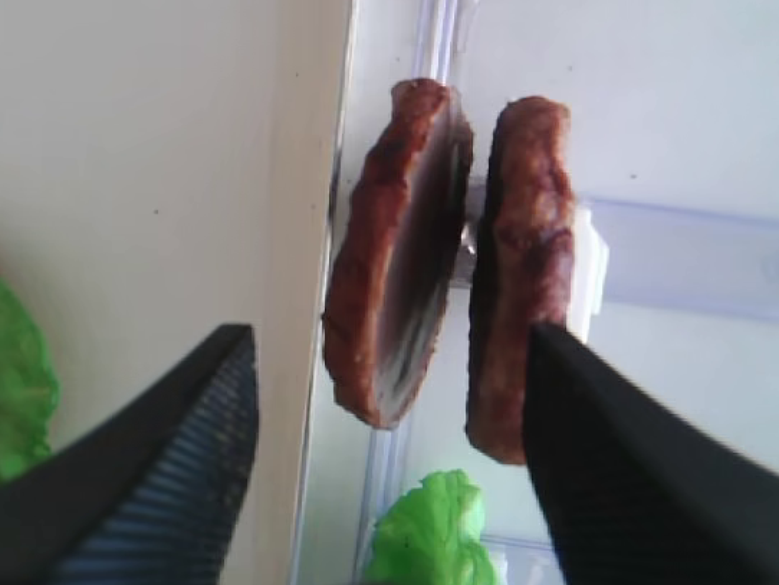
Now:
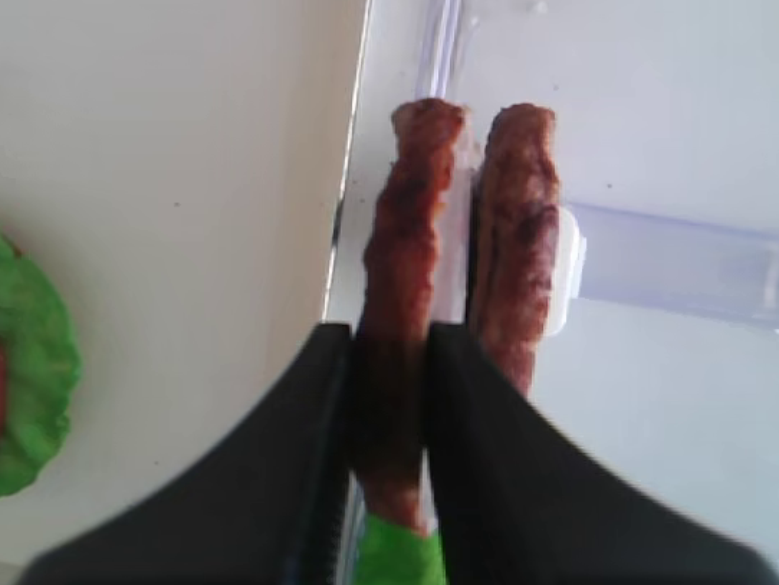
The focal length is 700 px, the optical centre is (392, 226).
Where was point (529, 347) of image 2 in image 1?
hidden
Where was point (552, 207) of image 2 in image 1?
[567, 229]
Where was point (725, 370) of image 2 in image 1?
[761, 376]
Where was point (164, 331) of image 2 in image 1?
[149, 348]
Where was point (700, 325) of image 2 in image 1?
[734, 328]
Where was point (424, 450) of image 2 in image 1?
moved
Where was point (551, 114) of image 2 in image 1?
[563, 111]
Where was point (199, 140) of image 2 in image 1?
[175, 141]
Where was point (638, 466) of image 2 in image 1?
hidden
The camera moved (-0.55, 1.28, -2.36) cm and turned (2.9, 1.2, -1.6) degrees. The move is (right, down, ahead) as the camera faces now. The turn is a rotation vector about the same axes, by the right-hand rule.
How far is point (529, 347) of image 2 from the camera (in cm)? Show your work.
In image 1: hidden, so can't triangulate
Depth ≈ 16.8 cm
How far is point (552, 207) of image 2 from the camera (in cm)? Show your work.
In image 1: (567, 229)
Lens distortion: small
Corrected for the turn = (567, 229) rotated by (-2.9, -1.2, 1.6) degrees = (551, 269)
Shift in y = 269 - 207 = 62 px
Pixels from centre = 269 - 226 = 43 px
Depth = (focal length × move down - pixels from centre × move ahead) / shift = (700 × 1.28 - 43 × (-2.36)) / 62 = (896 - (-101.48)) / 62 = 997.48 / 62 = 16.1 cm
